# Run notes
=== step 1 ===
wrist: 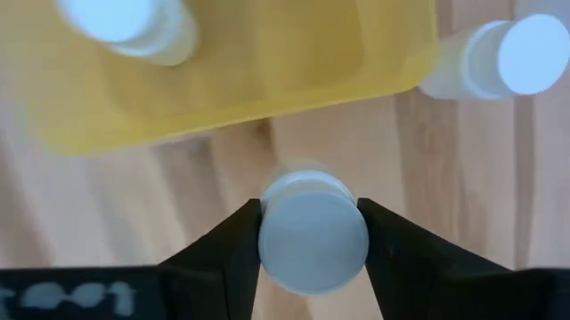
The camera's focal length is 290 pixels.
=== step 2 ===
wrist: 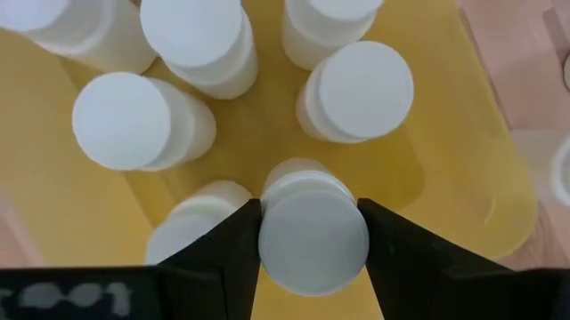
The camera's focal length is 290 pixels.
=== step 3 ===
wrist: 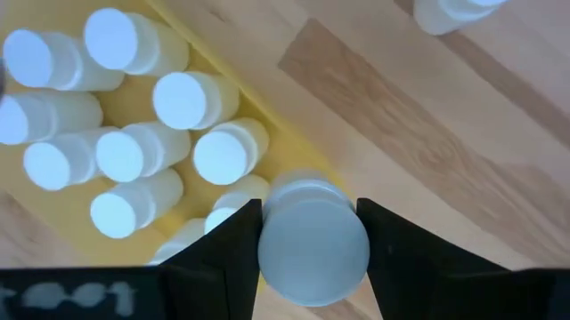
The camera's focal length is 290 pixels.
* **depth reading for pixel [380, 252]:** 84 millimeters
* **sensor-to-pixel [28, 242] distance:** 313 millimeters
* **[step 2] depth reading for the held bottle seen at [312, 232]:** 91 millimeters
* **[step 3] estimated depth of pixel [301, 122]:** 243 millimeters
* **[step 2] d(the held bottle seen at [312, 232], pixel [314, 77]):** 62 millimeters
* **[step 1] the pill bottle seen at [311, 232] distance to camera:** 90 millimeters
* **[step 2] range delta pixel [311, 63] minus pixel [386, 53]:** 49 millimeters
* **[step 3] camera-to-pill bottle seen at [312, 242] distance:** 90 millimeters
